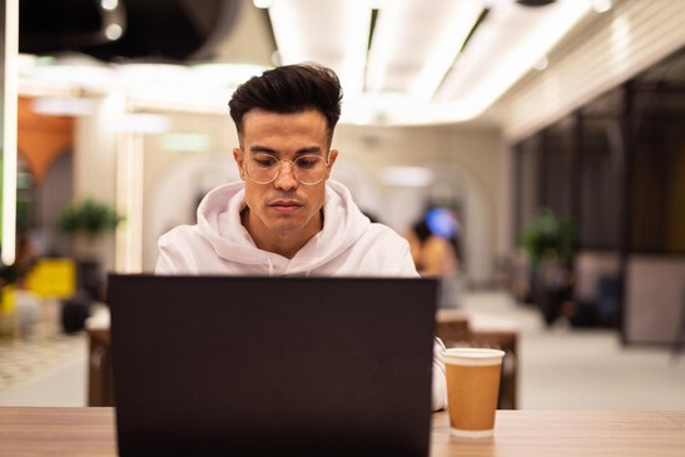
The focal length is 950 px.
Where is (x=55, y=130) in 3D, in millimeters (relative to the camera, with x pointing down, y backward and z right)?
(-2330, -22824, -6838)

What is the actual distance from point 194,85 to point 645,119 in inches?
444

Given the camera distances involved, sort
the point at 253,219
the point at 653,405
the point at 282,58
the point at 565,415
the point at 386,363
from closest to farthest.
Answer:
the point at 386,363 < the point at 565,415 < the point at 253,219 < the point at 653,405 < the point at 282,58

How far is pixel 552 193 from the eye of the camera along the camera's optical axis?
19.5 m

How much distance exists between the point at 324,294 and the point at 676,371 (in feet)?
29.1

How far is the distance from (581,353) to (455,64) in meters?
6.52

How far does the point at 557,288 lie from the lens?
1389 centimetres

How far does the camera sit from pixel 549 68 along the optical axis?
16032mm

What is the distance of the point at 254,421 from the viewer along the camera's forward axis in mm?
1405

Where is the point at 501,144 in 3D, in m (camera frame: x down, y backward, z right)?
(-2.25, -25.47, 4.27)

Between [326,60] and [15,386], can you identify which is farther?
[326,60]

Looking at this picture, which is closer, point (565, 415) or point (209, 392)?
point (209, 392)

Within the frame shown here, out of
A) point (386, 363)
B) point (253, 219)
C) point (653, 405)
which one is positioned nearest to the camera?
point (386, 363)

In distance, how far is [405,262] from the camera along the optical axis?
2.28 m

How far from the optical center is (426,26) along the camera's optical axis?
13107 mm

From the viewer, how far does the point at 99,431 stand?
5.56 ft

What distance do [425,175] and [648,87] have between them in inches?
491

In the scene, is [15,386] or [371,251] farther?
[15,386]

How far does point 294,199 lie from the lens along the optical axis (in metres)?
2.08

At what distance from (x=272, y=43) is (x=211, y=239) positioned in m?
12.8

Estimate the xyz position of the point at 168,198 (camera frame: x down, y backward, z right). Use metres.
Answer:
(-0.73, -23.04, -4.20)

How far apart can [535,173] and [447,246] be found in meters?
13.2

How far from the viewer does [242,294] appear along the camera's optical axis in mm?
1382
